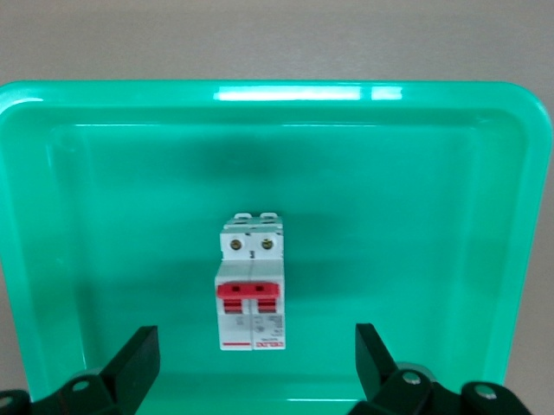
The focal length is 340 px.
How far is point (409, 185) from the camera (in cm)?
22.5
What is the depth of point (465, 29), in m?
0.20
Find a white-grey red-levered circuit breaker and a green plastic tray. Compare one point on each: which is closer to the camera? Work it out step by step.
White-grey red-levered circuit breaker: pixel (251, 277), depth ≈ 17.4 cm
Green plastic tray: pixel (402, 186), depth ≈ 22.5 cm
Compare the depths: 17.4 < 22.5
Answer: white-grey red-levered circuit breaker
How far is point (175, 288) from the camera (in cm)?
24.5
